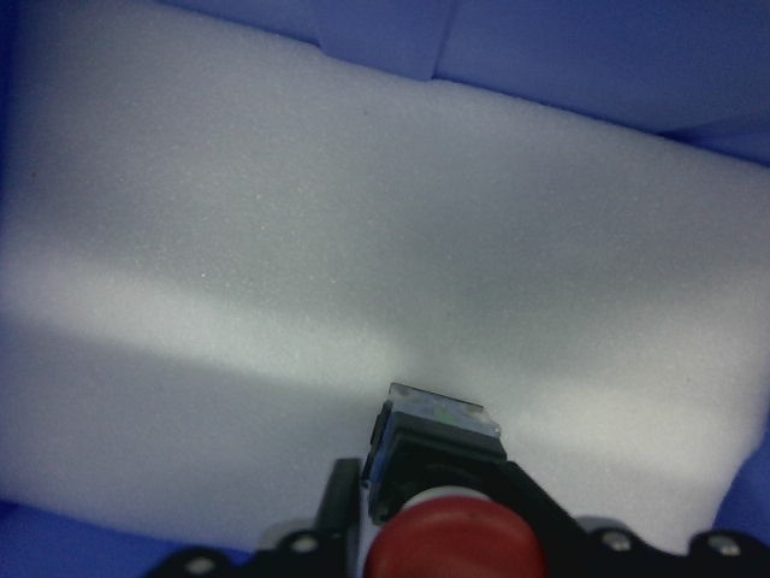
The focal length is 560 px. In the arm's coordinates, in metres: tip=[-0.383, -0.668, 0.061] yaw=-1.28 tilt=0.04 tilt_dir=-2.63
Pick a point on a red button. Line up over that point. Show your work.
Red button: at (445, 536)
Where the gripper would land: (421, 444)
Gap right in the picture ≈ 0.000 m
Gap up in the picture ≈ 0.014 m, ignoring height (the point only appears below the landing spot because of the viewpoint)
Picture right, in the arm's axes = (cos(yaw), sin(yaw)) = (cos(-1.28), sin(-1.28)) = (0.287, -0.958)
Picture up, in the arm's axes = (-sin(yaw), cos(yaw)) = (0.958, 0.287)
Move = gap right × picture right + gap up × picture up = 0.000 × (0.287, -0.958) + 0.014 × (0.958, 0.287) = (0.013, 0.004) m
New position = tip + move = (-0.383, -0.668) + (0.013, 0.004) = (-0.370, -0.664) m
Length of the move = √(0.013² + 0.004²) = 0.014 m
Lined up already (within 0.02 m)? 0.014 < 0.02, so yes
